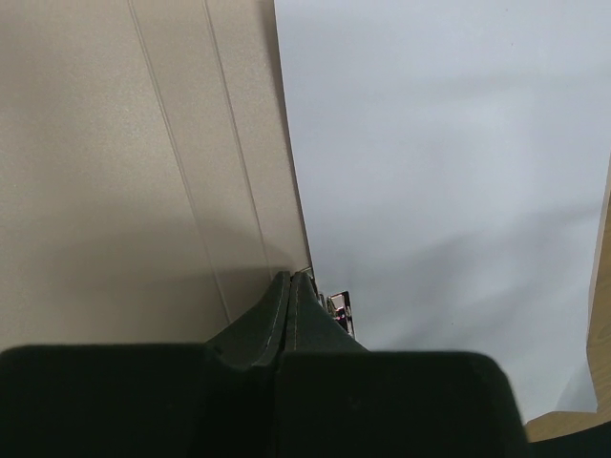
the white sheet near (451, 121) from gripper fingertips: 9.8 cm
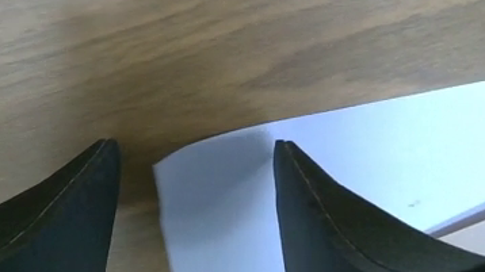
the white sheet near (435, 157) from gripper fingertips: 7.6 cm
